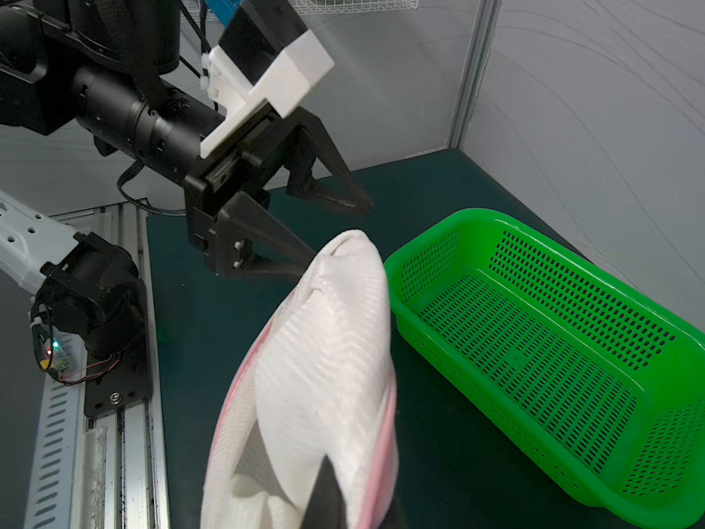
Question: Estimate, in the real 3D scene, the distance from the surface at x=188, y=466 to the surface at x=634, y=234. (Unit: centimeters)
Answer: That's roughly 73.3 cm.

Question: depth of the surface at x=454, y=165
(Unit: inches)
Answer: Somewhere near 35.3 in.

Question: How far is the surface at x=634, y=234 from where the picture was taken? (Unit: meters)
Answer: 0.602 m, roughly.

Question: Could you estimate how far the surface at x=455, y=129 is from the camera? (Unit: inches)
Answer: Looks like 34.9 in.

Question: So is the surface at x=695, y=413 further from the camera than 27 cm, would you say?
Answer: yes

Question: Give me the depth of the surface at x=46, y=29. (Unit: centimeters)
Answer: It's 21.6 cm away.

